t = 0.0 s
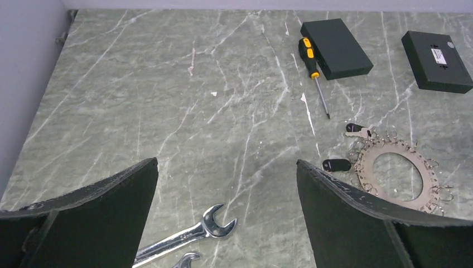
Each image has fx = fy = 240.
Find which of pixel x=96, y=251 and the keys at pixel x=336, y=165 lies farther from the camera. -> The keys at pixel x=336, y=165.
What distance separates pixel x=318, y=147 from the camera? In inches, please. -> 16.9 in.
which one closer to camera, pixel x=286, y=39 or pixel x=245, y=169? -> Pixel x=245, y=169.
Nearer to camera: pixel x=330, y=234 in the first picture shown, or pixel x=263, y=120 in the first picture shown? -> Pixel x=330, y=234 in the first picture shown.
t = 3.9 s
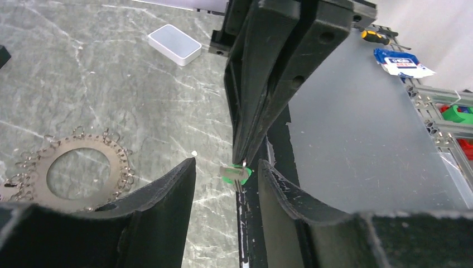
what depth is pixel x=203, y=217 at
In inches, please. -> 15.0 in.
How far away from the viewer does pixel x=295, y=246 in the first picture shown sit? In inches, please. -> 13.7 in.
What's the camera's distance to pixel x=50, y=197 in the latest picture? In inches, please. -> 13.6 in.
